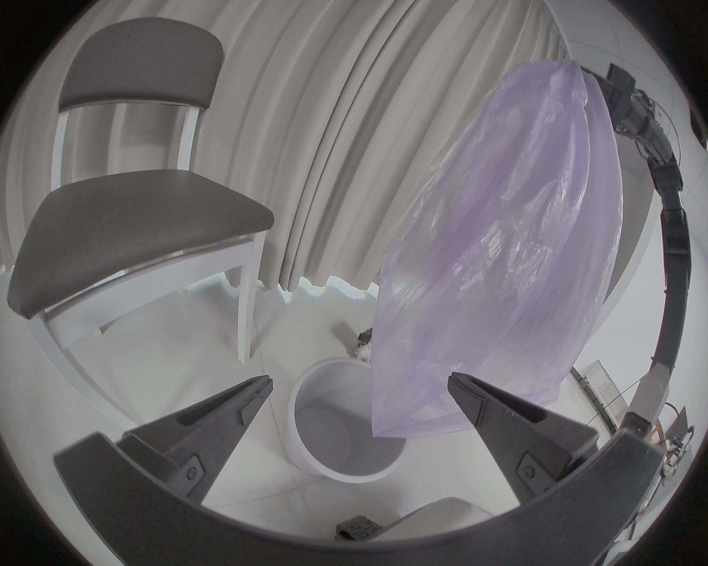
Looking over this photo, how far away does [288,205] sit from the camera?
0.584 m

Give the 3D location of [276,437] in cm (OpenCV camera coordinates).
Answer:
(-19.5, 38.6, 37.6)

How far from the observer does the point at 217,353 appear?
491mm

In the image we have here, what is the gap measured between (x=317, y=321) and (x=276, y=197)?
50.6 centimetres

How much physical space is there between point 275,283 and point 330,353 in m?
0.360

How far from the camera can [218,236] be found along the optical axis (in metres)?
0.214

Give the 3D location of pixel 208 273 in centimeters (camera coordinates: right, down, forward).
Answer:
(-22.0, -1.6, 24.7)

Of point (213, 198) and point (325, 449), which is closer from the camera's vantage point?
point (213, 198)

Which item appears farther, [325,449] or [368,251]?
[368,251]

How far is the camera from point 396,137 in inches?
23.66

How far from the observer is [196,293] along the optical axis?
62.1cm

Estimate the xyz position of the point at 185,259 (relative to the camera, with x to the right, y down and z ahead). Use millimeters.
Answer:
(-215, -30, 193)

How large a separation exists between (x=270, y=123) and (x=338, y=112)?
7.94 inches

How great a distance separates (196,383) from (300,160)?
70.7 cm

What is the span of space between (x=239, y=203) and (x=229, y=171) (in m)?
0.404

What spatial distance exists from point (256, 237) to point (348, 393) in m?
0.406

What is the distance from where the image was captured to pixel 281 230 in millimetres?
635

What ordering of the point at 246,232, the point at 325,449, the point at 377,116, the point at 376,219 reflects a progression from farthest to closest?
the point at 376,219, the point at 377,116, the point at 325,449, the point at 246,232

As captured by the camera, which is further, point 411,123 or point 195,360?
point 411,123

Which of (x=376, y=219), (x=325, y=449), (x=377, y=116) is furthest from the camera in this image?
(x=376, y=219)

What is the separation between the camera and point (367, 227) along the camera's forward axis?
874 millimetres

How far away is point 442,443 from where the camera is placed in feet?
1.645

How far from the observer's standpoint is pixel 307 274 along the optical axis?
2.916 feet
